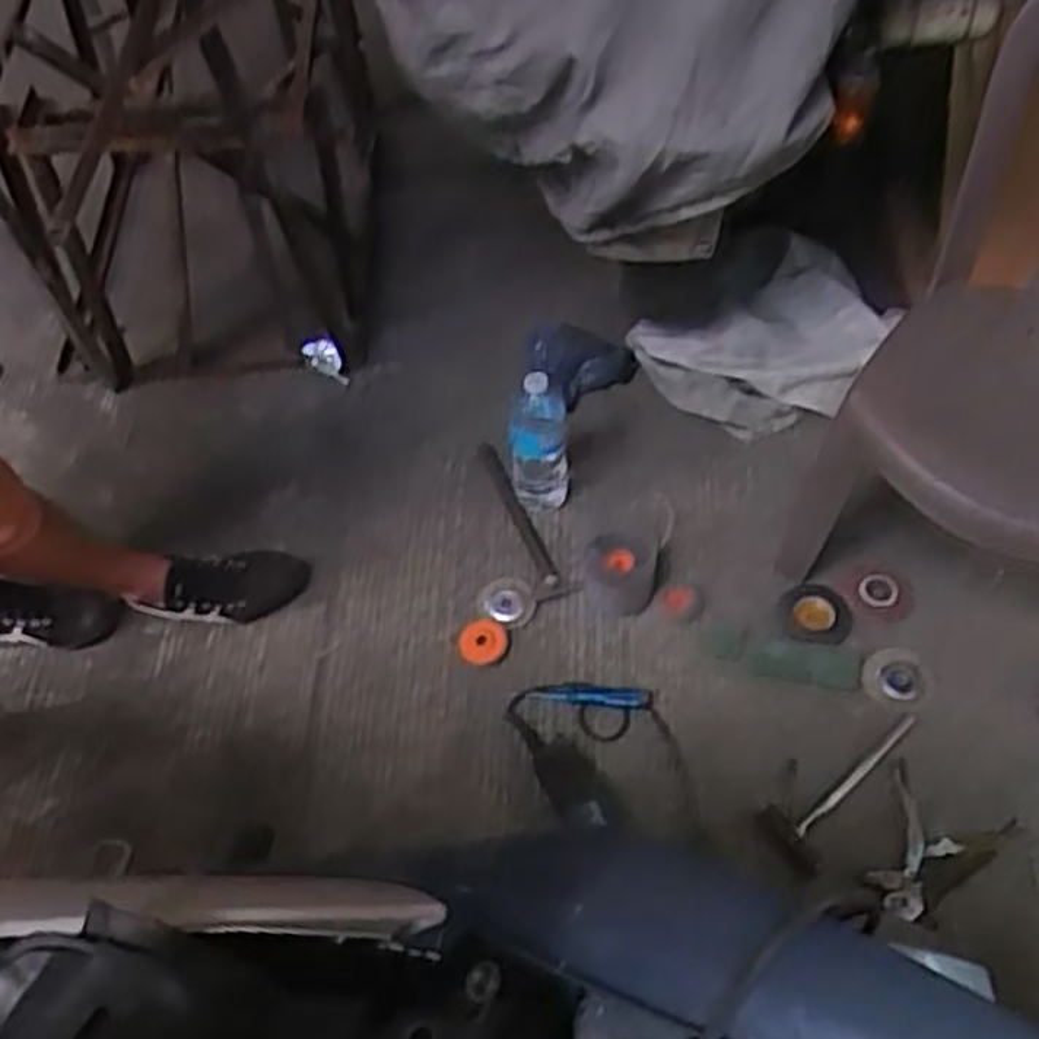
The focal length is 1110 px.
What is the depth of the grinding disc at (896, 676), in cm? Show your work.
Edge pixels: (861, 680), (932, 680)
Physical size ≈ 9.5 cm
Size in pixels = 932 − 861 = 71 px
Distance from the camera = focal length × physical size ÷ size in pixels = 1110 × 9.5 ÷ 71 = 148.5 cm
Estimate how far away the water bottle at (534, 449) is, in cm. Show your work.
Edge pixels: (534, 370), (540, 511)
Physical size ≈ 20.3 cm
Size in pixels = √((540 − 534)² + (511 − 370)²) = 141 px
Distance from the camera = focal length × physical size ÷ size in pixels = 1110 × 20.3 ÷ 141 = 159.8 cm
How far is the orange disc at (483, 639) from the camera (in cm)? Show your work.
Edge pixels: (457, 642), (509, 642)
Physical size ≈ 7.3 cm
Size in pixels = 509 − 457 = 52 px
Distance from the camera = focal length × physical size ÷ size in pixels = 1110 × 7.3 ÷ 52 = 155.8 cm
